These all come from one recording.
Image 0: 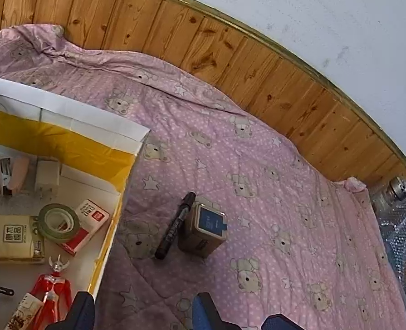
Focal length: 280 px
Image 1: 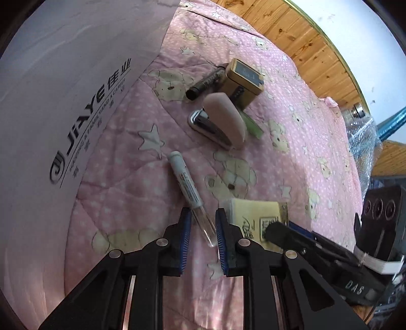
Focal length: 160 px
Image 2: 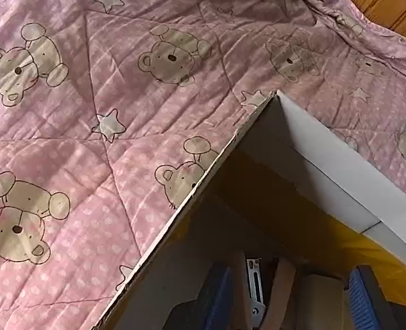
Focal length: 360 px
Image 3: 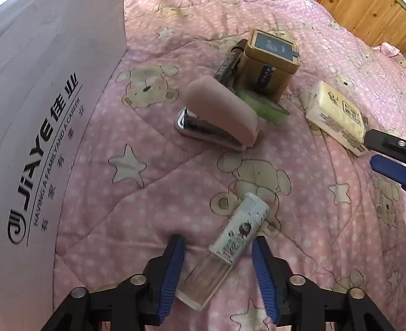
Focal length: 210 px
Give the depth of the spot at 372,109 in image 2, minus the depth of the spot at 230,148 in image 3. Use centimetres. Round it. 20
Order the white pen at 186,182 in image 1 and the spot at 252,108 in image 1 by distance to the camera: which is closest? white pen at 186,182 in image 1
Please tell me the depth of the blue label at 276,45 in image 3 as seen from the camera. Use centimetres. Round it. 15
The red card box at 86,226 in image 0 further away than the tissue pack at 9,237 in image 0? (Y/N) Y
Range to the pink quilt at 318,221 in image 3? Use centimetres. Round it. 14
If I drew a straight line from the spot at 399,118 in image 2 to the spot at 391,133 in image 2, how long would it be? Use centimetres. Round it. 3
